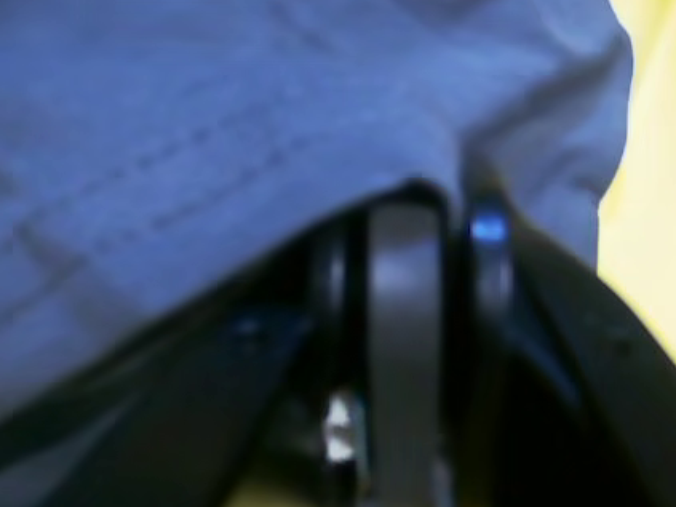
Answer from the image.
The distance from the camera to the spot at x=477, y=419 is 9.5 centimetres.
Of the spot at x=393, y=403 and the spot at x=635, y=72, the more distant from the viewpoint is the spot at x=635, y=72.
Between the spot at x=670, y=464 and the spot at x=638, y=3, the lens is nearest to the spot at x=670, y=464.
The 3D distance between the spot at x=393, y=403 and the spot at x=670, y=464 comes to 3.6 centimetres.
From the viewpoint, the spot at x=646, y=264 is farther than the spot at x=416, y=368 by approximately 22.3 centimetres.
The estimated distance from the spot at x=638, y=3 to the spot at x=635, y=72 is 3.3 centimetres.
